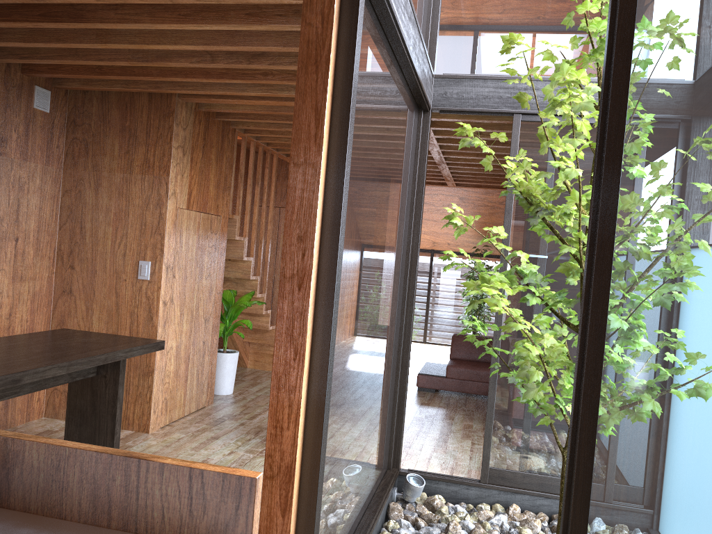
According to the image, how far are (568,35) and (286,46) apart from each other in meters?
1.79

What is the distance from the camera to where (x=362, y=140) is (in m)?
2.37

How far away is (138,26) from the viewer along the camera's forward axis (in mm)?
2835

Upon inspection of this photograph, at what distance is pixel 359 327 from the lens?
263cm

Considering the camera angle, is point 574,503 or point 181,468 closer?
point 181,468

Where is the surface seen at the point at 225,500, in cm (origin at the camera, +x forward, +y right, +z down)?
(105, -24, 39)

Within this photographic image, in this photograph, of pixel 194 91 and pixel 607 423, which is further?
pixel 194 91

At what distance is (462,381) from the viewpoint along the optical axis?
6.27 meters

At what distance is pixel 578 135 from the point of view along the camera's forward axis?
2770mm

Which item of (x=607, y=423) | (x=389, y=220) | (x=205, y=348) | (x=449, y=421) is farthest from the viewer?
(x=449, y=421)

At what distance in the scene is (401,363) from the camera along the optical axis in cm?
387

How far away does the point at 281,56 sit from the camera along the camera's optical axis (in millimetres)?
3254

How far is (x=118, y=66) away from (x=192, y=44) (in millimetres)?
966

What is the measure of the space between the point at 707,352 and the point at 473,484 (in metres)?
2.42

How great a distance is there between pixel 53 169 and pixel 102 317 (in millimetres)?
1074

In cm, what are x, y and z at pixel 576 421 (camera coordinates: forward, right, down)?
(173, 59, 42)

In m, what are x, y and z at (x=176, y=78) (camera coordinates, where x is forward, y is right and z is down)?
(3.69, -1.14, -1.15)

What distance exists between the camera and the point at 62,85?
4.15 meters

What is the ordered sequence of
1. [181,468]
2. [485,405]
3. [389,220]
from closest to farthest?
[181,468]
[389,220]
[485,405]

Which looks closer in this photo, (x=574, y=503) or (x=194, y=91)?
(x=574, y=503)

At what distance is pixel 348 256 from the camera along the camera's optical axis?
7.58ft

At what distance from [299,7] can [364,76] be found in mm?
602

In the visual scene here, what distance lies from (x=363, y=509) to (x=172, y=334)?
2004 millimetres
